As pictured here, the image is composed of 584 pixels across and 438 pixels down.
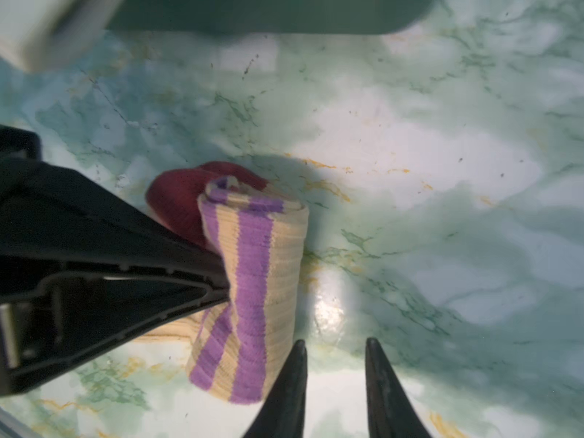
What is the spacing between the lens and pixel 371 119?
0.113 metres

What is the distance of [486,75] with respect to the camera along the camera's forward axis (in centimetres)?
9.2

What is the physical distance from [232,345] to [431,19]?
0.165 meters

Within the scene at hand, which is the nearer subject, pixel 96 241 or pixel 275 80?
pixel 96 241

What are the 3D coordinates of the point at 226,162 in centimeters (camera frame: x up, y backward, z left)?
(3.0, -14.4, 3.5)

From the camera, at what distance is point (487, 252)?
0.095 m

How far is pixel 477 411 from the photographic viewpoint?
0.100 metres

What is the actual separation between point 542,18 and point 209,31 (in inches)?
6.50

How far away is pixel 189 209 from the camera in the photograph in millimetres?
129

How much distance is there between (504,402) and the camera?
0.312 feet

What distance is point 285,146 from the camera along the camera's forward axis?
0.133 m

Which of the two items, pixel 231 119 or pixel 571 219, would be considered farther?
pixel 231 119

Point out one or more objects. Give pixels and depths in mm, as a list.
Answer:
- socks (256, 265): 102 mm
- dark green tray (267, 15): 134 mm

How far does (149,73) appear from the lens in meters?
0.170

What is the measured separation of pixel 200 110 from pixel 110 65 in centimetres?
8.0

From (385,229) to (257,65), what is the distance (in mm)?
108

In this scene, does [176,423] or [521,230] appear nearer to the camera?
[521,230]

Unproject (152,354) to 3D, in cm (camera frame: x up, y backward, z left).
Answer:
(-8.2, -18.0, 8.9)
